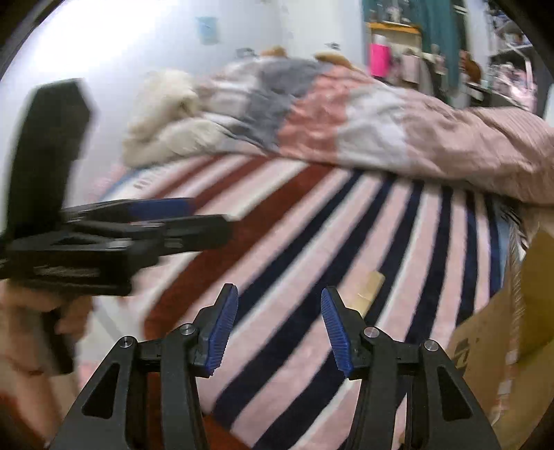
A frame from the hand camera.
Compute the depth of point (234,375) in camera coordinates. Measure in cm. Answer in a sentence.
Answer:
Seen from the camera, point (234,375) lies at a depth of 19.8 centimetres.
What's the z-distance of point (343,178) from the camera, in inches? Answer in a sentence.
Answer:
The camera sees point (343,178) at a depth of 16.9 inches.
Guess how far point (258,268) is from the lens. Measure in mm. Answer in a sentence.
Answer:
The z-distance from the camera to point (258,268) is 295 millimetres.
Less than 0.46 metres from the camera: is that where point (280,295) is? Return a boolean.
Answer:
true
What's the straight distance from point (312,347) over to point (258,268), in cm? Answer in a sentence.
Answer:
Measured point to point, point (312,347) and point (258,268) are 13.0 centimetres apart.
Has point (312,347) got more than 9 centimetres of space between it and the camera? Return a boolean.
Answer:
true
